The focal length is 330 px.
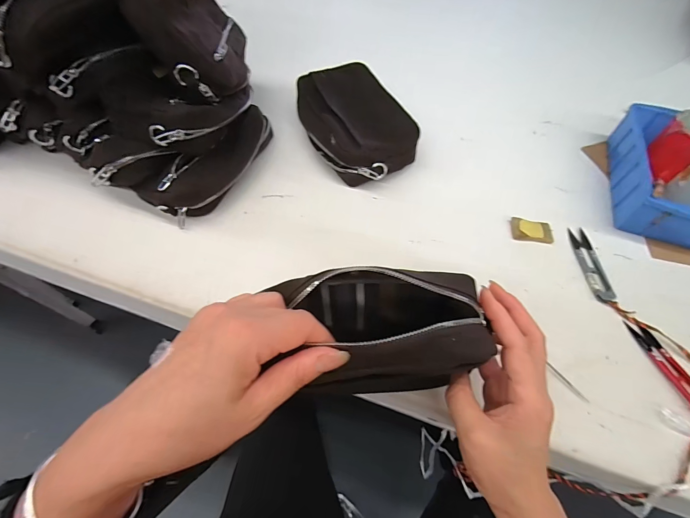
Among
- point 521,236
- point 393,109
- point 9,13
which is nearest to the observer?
point 9,13

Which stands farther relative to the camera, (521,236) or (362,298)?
(521,236)

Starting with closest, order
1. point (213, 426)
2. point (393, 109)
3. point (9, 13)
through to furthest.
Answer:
1. point (213, 426)
2. point (9, 13)
3. point (393, 109)

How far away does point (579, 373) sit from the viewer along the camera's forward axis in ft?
1.089

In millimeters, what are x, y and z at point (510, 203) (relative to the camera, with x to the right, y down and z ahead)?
(223, -75, 445)

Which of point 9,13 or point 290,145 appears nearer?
point 9,13

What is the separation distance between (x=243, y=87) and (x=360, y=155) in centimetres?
19.1

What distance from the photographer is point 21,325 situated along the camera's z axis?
4.904 feet

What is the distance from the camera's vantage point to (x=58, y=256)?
0.393 m

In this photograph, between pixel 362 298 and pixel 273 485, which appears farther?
pixel 273 485

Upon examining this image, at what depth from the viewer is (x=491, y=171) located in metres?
0.472

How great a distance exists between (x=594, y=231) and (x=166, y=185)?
0.533m

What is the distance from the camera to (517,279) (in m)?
0.387

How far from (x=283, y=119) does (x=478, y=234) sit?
0.346 meters

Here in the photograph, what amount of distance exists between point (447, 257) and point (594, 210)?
0.739 feet

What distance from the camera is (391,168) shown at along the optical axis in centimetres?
44.4

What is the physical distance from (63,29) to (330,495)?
0.667 metres

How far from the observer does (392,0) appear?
3.286ft

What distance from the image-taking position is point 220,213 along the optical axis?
0.432m

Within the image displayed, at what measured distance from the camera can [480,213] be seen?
437 mm

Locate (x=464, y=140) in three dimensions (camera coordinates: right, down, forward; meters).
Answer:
(0.184, -0.182, 0.508)

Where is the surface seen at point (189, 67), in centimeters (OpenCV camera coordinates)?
(-16.8, -20.6, 35.6)

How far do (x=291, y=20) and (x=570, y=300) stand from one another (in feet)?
3.453
